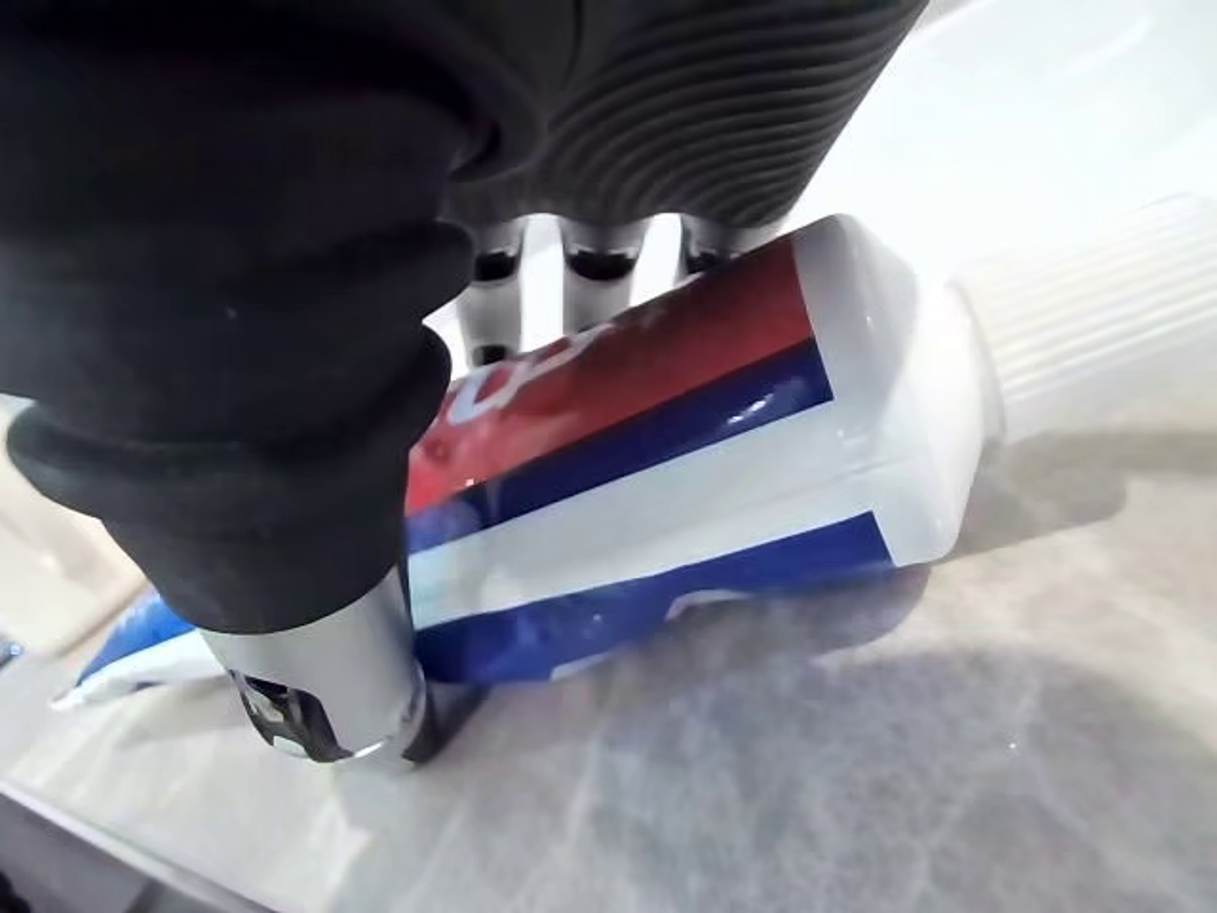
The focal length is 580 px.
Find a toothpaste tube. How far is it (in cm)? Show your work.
Location: (774, 427)
Edges: (759, 250), (859, 573)
Size in the image = sqrt((859 - 759)^2 + (573 - 250)^2) = 338 px
True size: about 5.4 cm
Depth = focal length * true size / size in the image = 580 * 5.4 / 338 = 9.3 cm
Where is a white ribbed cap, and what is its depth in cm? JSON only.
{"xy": [1084, 322], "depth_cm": 8.9}
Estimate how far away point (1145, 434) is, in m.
0.098
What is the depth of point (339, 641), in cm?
8.3
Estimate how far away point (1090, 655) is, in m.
0.081
